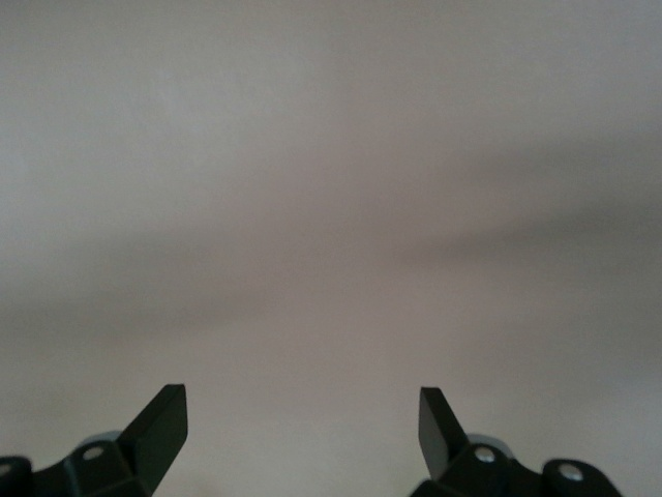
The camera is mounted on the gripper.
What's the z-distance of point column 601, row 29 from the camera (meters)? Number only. 0.387
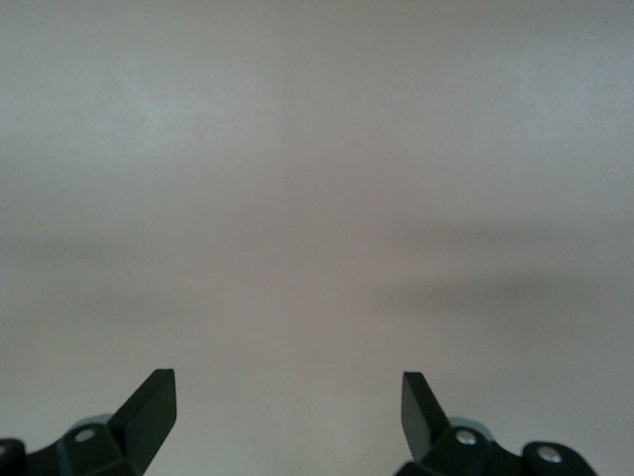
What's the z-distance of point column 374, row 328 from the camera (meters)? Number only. 0.551
